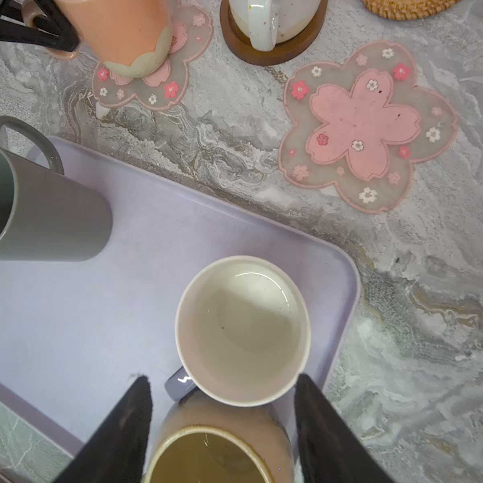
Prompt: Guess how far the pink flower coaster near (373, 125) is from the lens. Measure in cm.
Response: 25.3 cm

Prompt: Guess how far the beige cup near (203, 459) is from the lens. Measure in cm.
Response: 22.7 cm

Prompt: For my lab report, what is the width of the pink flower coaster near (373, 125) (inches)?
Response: 5.6 in

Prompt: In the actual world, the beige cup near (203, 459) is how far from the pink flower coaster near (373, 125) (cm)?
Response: 31.4 cm

